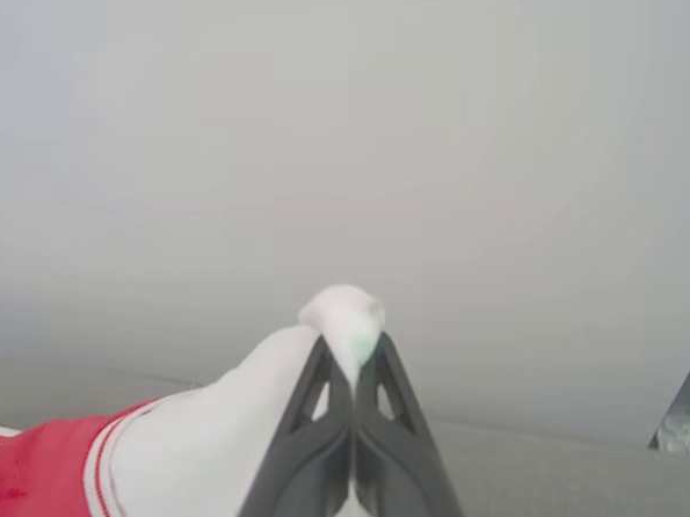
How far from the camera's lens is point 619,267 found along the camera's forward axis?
46.7cm

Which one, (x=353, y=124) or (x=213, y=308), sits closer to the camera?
(x=353, y=124)

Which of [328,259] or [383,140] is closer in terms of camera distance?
[383,140]

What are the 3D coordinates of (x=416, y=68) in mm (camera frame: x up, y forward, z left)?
(129, 389, -49)

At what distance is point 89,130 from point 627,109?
400 mm

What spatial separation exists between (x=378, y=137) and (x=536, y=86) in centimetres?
11.5

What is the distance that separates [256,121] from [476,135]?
0.534 feet

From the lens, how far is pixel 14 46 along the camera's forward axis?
0.419 m

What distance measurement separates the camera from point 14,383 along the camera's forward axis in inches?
18.41

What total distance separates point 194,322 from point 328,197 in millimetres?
207

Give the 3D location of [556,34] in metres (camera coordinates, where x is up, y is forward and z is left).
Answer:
(0.141, 0.358, -0.133)

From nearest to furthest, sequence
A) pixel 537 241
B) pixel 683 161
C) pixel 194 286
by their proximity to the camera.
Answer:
pixel 683 161 → pixel 537 241 → pixel 194 286

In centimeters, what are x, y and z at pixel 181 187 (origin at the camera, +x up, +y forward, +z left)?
(5.9, 47.8, 13.5)

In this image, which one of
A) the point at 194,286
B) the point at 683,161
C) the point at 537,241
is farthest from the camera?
the point at 194,286

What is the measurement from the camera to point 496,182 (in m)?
0.439

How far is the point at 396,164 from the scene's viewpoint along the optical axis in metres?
0.440

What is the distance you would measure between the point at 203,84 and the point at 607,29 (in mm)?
274

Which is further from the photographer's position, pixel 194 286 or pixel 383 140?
pixel 194 286

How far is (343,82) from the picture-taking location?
1.322ft

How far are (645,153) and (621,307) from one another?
0.488 ft

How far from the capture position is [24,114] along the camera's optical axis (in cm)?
45.5

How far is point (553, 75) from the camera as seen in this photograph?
37.7 cm

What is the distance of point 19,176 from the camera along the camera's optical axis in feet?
1.619
